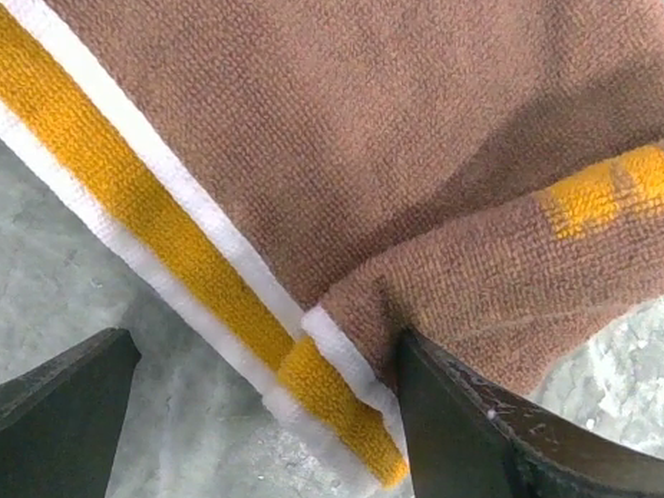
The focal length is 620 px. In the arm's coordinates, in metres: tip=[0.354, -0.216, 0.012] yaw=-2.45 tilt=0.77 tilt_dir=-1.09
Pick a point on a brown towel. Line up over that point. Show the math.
Brown towel: pixel (373, 122)
Where the gripper would land: (260, 343)
Offset right in the picture ≈ 0.024 m
Offset up in the picture ≈ 0.052 m
Picture right, in the arm's axes = (cos(yaw), sin(yaw)) = (cos(-2.45), sin(-2.45)) = (-0.770, -0.638)
Picture up, in the arm's axes = (-sin(yaw), cos(yaw)) = (0.638, -0.770)
Move = offset right × picture right + offset up × picture up = 0.024 × (-0.770, -0.638) + 0.052 × (0.638, -0.770) = (0.015, -0.055) m
New position = tip + move = (0.354, -0.216) + (0.015, -0.055) = (0.369, -0.271) m
Length of the move = √(0.015² + (-0.055)²) = 0.057 m
Lined up before moving (within 0.02 m)? 0.057 ≥ 0.02, so no
